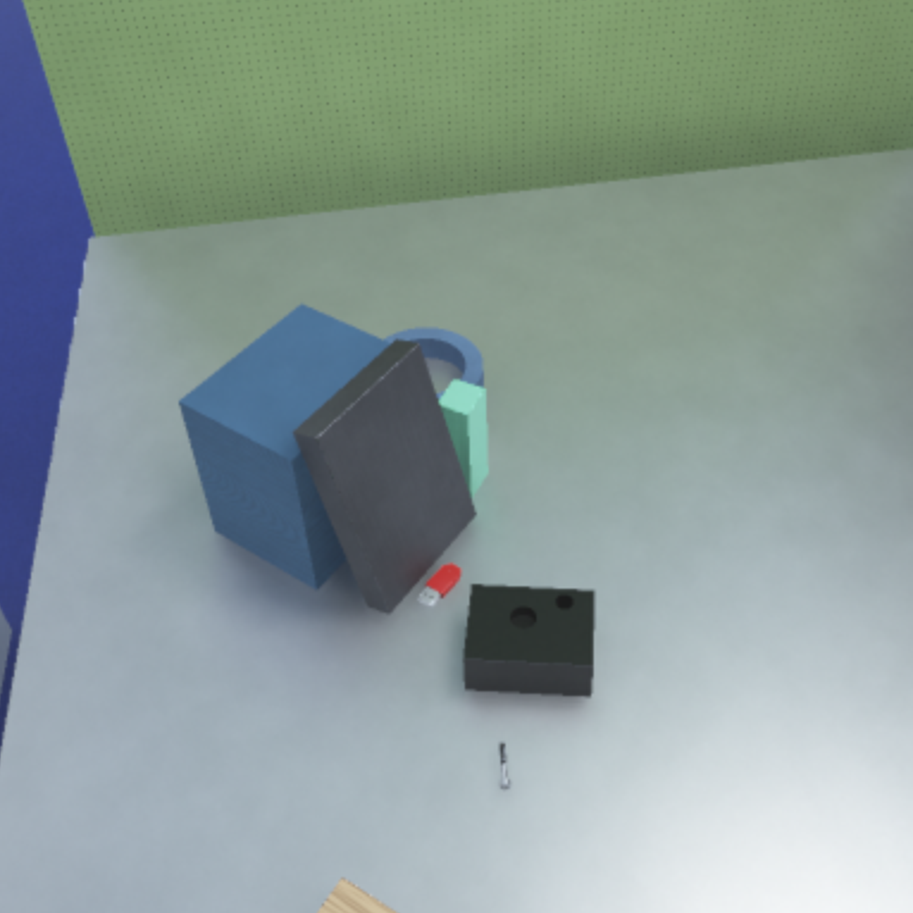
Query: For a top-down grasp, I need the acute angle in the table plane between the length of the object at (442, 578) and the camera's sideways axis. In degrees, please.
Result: 53
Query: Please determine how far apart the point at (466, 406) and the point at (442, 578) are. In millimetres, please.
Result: 129
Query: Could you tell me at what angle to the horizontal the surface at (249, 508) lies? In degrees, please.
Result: 90
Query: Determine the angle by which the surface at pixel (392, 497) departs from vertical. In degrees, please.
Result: 16
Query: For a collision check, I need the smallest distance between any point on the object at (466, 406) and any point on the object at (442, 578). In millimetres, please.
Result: 69
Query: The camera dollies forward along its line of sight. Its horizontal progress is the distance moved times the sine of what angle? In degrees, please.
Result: 44
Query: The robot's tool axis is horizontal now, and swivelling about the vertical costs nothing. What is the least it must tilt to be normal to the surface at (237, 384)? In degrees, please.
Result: 90
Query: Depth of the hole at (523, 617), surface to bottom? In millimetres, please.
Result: 10
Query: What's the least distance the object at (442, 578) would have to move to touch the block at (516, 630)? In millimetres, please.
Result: 26
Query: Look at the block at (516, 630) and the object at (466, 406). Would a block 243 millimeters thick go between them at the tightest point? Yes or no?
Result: No
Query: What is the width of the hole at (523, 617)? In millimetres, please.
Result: 18
